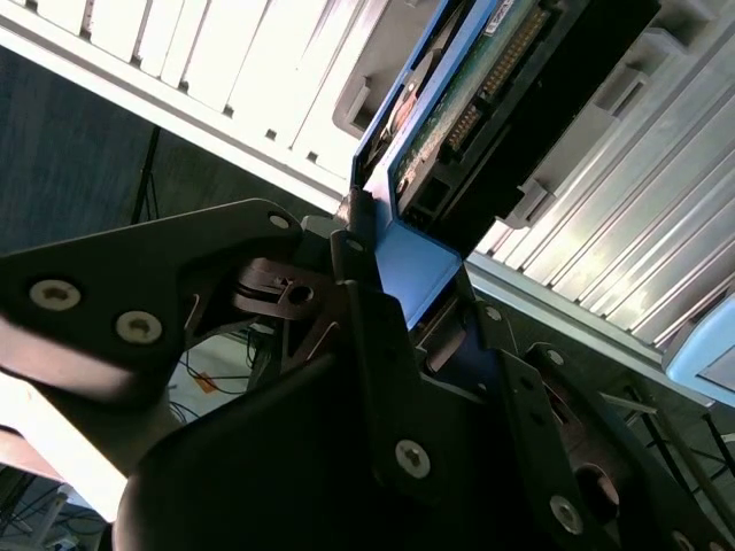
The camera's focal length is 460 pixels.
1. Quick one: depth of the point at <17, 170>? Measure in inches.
About 50.0 inches.
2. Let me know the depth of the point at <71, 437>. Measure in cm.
About 6.6 centimetres.
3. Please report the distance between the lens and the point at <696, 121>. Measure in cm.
About 38.5 centimetres.
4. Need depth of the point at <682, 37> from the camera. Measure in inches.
About 12.5 inches.
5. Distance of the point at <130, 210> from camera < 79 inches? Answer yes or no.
Yes.
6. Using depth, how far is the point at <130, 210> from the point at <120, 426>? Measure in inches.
About 56.5 inches.
